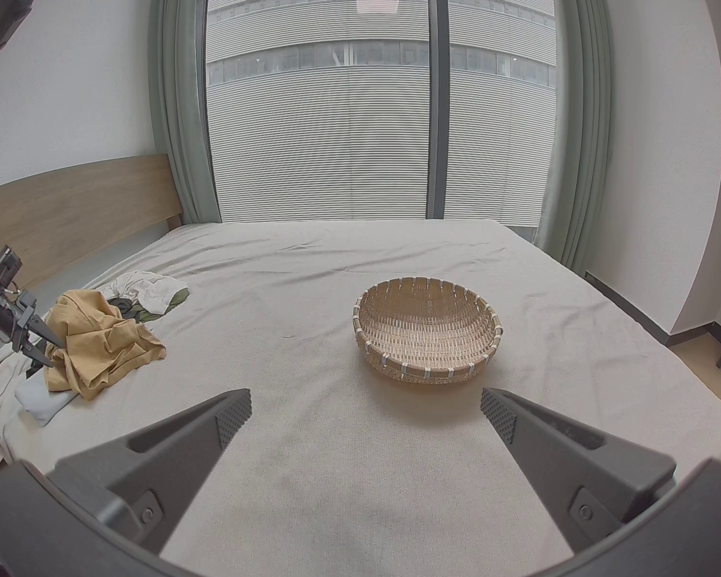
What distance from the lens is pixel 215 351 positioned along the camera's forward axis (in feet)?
1.56

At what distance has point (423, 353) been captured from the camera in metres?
0.47

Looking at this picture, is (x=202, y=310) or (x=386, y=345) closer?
(x=386, y=345)

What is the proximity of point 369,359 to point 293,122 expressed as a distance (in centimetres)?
140.8

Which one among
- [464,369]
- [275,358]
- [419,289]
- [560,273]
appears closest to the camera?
[464,369]

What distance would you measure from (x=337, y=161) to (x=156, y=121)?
1183mm

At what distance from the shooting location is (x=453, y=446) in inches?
11.77

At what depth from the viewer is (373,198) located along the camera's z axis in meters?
1.44

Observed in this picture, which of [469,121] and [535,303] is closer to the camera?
[535,303]

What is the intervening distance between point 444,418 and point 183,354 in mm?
516

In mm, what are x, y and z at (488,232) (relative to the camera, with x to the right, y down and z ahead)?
(635, -269, 1137)

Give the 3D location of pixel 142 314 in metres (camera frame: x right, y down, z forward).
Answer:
(-0.604, 0.084, 0.563)

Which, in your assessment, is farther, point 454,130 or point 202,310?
point 454,130

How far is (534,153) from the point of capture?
45.66 inches

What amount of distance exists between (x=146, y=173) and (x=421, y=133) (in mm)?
1595

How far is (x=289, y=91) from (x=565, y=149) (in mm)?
1609

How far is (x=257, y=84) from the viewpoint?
3.668ft

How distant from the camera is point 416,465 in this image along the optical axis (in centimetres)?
28.3

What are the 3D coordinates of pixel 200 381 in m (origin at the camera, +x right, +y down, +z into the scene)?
(-0.295, 0.176, 0.408)

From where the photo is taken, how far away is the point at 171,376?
412mm

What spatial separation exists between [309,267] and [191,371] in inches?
18.86

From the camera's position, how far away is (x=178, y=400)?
1.203 feet

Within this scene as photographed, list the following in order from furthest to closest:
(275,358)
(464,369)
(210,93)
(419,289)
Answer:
1. (210,93)
2. (419,289)
3. (275,358)
4. (464,369)
